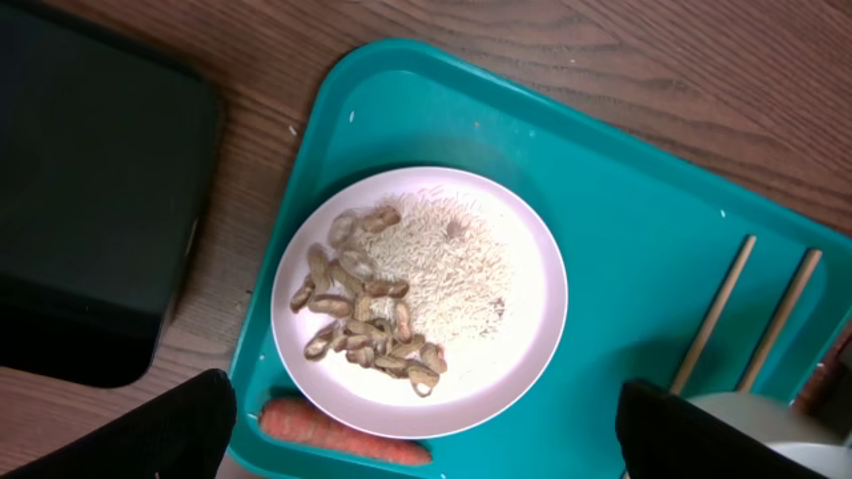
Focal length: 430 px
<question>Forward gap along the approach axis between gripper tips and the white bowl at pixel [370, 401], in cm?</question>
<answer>approx. 14.7 centimeters</answer>
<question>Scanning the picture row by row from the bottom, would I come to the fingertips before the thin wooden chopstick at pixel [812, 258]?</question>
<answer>yes</answer>
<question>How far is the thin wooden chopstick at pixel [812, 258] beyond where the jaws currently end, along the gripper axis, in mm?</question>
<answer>approx. 206 millimeters</answer>
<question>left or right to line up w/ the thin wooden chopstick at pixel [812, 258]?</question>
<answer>right</answer>
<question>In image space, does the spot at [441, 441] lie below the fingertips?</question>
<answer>yes</answer>
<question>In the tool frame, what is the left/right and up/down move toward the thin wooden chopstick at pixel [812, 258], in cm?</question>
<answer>right 28.4 centimeters, then down 7.8 centimeters</answer>
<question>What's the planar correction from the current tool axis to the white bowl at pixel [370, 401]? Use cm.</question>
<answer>left 3.8 centimeters, then down 15.8 centimeters</answer>
